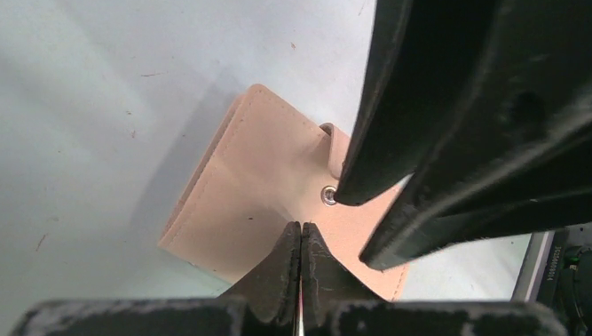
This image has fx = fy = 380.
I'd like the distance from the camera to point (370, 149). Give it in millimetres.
115 millimetres
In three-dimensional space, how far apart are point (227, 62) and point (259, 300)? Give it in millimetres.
131 millimetres
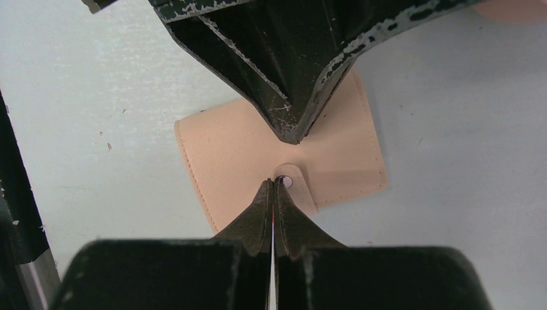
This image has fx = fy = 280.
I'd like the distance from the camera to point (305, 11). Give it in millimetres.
70 millimetres
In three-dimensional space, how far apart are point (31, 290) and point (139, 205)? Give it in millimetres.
105 millimetres
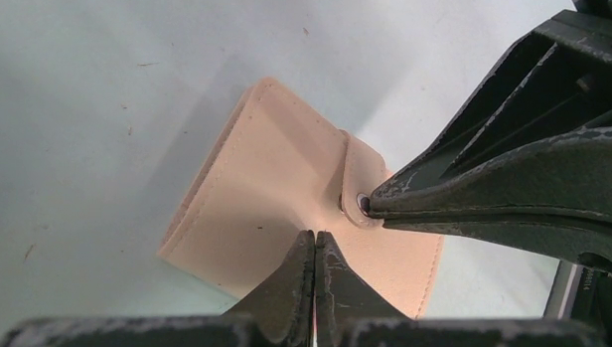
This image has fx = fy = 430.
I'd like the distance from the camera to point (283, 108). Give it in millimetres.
155 millimetres
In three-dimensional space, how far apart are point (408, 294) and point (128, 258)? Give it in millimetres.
106 millimetres
